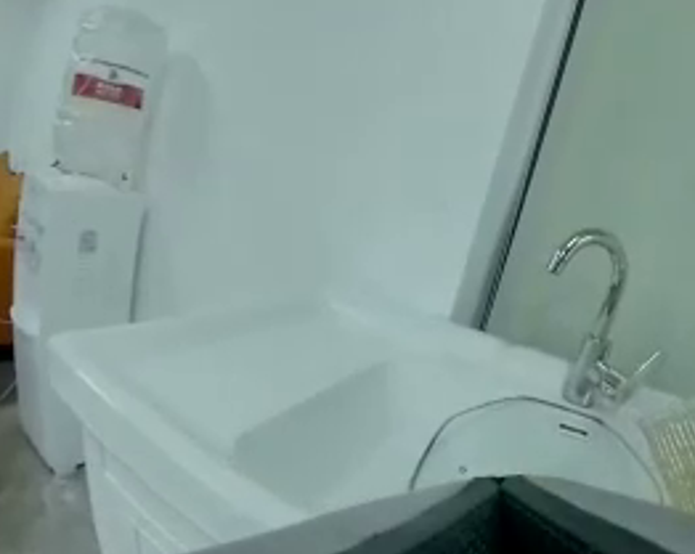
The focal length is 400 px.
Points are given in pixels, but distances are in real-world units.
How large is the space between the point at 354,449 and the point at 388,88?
656 millimetres

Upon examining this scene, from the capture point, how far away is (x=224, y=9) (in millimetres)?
1108

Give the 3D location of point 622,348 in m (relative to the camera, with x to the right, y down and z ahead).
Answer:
(0.516, 0.143, 0.638)

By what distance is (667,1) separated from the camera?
0.574 metres

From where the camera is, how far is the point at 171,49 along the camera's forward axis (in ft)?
4.122

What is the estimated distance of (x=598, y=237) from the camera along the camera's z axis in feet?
1.461

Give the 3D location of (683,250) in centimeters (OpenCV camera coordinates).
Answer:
(61.6, -5.5, 57.3)

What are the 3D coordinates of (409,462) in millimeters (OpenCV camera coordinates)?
(78, 269, 548)

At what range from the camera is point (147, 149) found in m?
1.240

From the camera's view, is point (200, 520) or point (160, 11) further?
point (160, 11)

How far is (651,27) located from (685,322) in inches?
25.13

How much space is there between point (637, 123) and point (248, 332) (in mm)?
800

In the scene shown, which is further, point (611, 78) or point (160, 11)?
point (160, 11)

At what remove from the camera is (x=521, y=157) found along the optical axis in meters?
0.720

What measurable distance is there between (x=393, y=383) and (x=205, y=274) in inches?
26.50

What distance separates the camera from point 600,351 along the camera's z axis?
49.6 centimetres

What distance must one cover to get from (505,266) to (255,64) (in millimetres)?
798

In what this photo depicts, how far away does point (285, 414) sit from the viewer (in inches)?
16.59

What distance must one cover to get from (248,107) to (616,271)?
3.032 feet

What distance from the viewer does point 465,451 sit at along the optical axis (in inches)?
21.49

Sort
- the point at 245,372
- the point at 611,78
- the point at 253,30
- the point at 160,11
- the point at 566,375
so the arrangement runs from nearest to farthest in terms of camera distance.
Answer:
the point at 245,372, the point at 566,375, the point at 611,78, the point at 253,30, the point at 160,11

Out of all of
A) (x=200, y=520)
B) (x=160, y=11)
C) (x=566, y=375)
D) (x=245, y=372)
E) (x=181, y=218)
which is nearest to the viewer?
(x=200, y=520)
